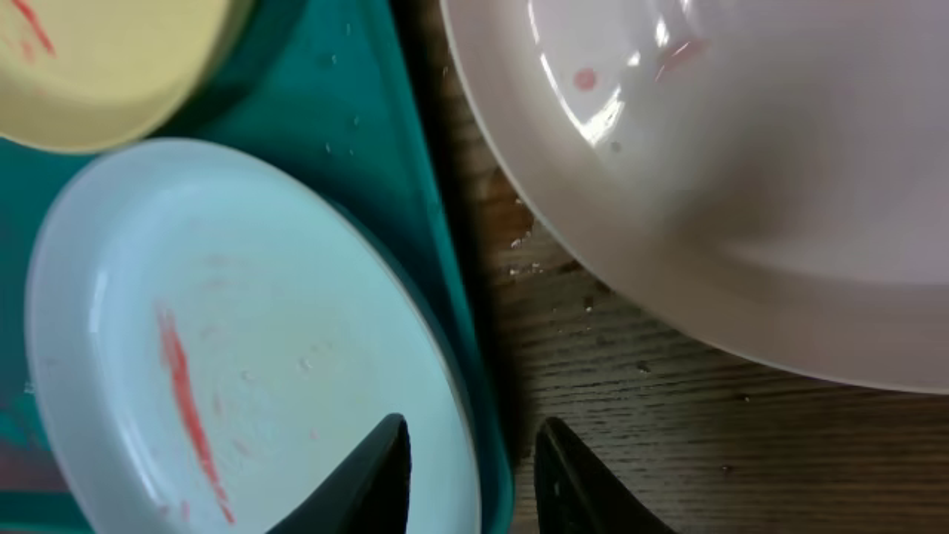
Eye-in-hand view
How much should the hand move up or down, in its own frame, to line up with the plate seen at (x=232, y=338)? 0.021 m down
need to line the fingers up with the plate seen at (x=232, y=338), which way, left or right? Left
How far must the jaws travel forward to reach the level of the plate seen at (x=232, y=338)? Roughly 0.068 m
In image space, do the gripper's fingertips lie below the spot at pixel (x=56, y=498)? No
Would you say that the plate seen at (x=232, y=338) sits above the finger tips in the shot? Yes
